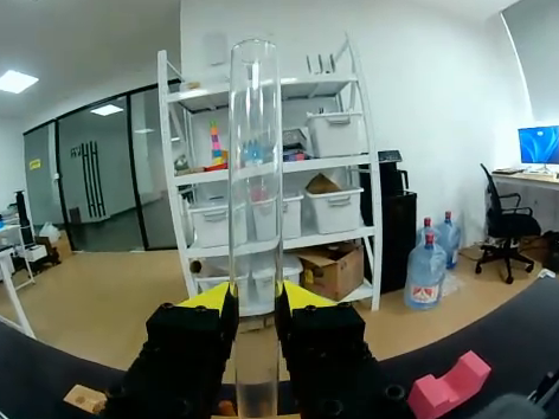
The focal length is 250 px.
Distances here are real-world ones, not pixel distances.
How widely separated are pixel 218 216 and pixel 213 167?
0.873 feet

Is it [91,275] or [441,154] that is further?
[91,275]

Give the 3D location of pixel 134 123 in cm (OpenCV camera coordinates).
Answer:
(-195.4, -114.3, 283.3)

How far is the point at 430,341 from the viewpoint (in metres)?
1.06

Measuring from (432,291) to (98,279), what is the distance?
3.09m

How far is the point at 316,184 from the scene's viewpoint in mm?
1552

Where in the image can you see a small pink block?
(448, 386)

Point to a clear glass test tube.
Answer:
(255,153)

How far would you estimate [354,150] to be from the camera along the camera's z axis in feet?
4.20

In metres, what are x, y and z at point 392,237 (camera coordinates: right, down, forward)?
(0.768, 0.197, 1.576)

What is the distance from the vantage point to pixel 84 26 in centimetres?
144.8

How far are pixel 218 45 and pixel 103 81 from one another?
93.08 inches

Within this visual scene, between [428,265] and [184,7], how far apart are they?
103.66 inches

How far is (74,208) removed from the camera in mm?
2992

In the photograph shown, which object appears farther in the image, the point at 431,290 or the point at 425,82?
the point at 425,82

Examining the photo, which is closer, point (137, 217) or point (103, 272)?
point (103, 272)

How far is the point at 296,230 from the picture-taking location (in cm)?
136.6

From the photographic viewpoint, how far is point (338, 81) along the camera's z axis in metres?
1.25

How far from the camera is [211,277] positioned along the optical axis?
1.39m
